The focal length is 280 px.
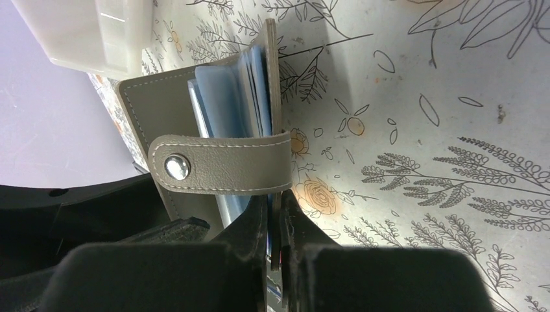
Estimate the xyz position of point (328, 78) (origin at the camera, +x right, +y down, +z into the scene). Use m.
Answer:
(0.024, -0.037, 0.130)

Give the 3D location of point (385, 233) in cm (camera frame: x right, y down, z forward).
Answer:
(5.9, 4.0, 15.2)

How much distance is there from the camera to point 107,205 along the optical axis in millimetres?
160

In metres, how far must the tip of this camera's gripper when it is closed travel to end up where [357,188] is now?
0.044

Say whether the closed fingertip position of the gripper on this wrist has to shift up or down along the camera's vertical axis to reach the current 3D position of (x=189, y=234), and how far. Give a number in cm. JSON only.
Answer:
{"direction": "down", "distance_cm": 1.8}

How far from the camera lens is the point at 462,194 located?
0.357 feet

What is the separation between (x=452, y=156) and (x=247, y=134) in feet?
0.273

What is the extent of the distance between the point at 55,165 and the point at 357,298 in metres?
0.806

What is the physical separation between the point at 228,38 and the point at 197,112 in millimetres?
72

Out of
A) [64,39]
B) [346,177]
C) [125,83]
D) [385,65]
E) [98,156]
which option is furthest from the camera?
[98,156]

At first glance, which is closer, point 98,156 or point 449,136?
point 449,136

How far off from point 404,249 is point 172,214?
14.1cm

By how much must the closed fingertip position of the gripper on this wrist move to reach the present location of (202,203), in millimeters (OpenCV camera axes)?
(-41, 6, 6)

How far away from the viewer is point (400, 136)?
117mm

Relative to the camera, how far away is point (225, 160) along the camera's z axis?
0.098m

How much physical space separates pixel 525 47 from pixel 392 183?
72mm

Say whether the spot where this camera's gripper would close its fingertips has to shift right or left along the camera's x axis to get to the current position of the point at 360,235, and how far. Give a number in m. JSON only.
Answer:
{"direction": "right", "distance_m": 0.051}

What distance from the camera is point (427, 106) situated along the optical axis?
0.336 ft

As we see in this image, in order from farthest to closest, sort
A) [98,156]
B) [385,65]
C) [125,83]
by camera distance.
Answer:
[98,156] → [125,83] → [385,65]

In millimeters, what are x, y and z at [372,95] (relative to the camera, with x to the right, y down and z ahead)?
(40, -27, 117)

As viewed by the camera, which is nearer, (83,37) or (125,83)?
(125,83)

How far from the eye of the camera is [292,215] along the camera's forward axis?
10.3cm

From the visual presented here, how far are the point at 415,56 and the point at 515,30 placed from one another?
0.090 feet

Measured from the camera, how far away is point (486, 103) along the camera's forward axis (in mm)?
88

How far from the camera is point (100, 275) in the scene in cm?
3.2

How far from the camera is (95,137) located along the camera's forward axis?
0.681m

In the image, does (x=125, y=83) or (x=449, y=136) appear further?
(x=125, y=83)
